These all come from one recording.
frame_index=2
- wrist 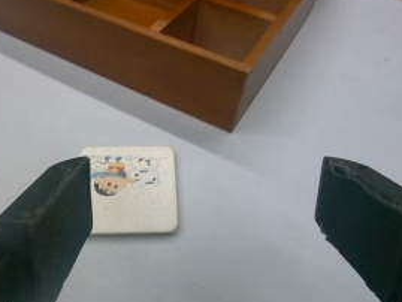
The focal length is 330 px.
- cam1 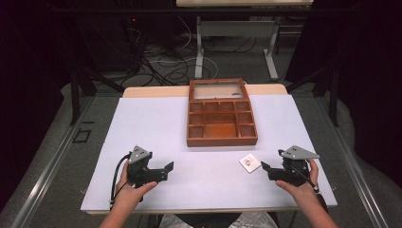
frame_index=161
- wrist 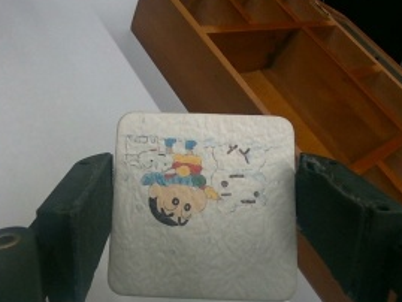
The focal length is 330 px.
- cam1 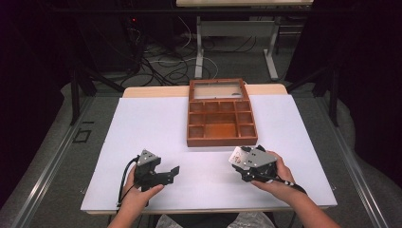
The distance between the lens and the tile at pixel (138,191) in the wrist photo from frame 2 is 18.0 centimetres.
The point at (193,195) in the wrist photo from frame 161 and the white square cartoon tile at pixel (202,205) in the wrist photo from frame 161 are 0.4 centimetres apart.
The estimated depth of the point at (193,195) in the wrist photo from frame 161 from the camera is 8.6 centimetres.
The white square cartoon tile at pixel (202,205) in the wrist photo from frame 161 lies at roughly 8.6 centimetres from the camera.
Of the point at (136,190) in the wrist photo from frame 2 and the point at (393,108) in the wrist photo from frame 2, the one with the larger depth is the point at (393,108) in the wrist photo from frame 2.
